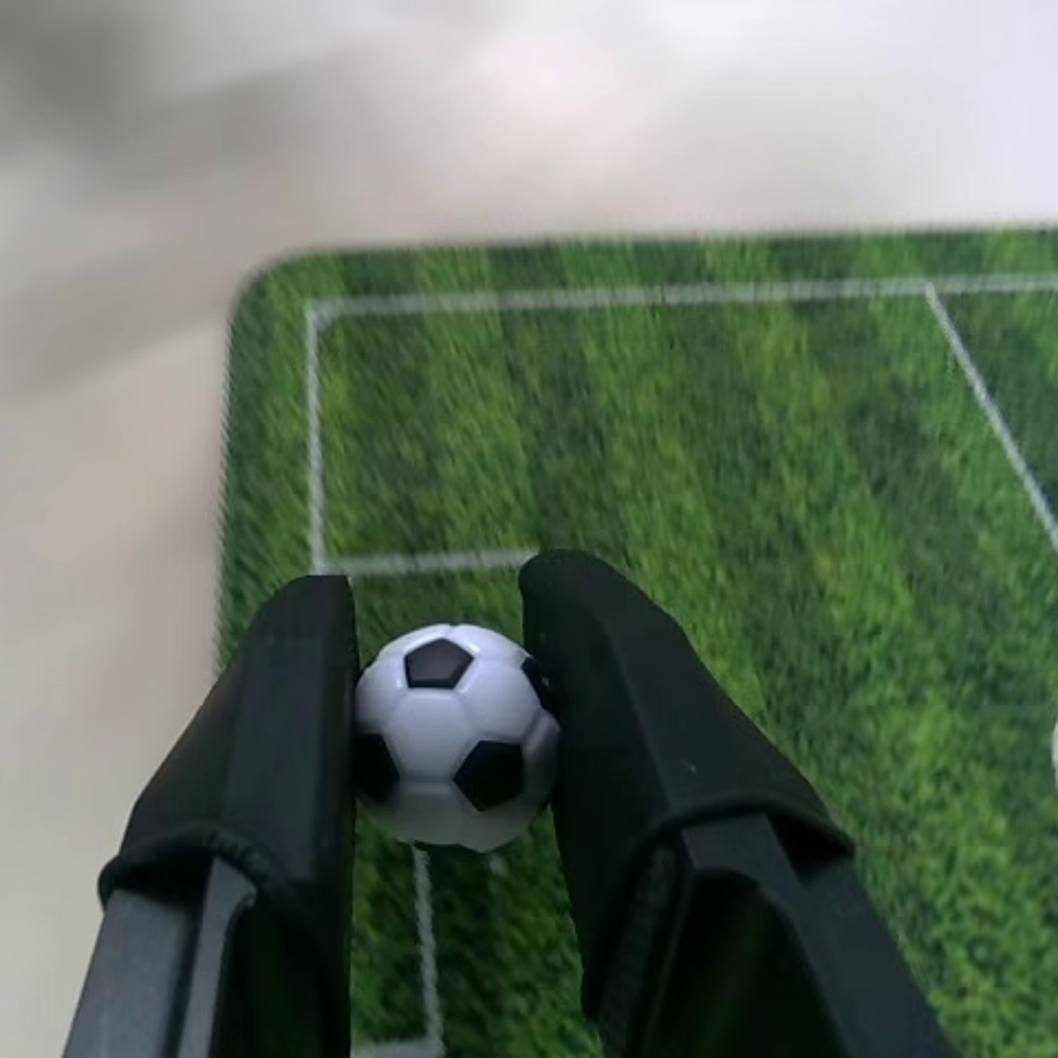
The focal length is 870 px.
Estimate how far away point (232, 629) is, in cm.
12.3
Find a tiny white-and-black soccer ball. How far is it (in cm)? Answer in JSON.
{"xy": [457, 737], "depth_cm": 7.8}
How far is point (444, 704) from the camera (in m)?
0.080
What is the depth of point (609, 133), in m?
0.185
